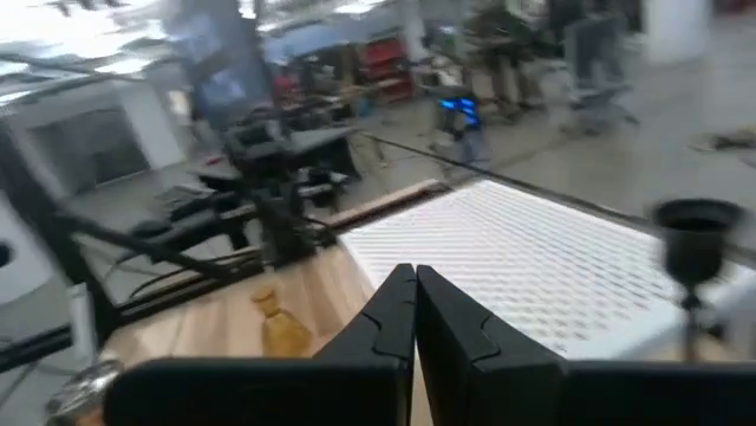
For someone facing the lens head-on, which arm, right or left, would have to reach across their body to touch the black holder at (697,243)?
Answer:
right
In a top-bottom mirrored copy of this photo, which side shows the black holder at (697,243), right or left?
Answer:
right
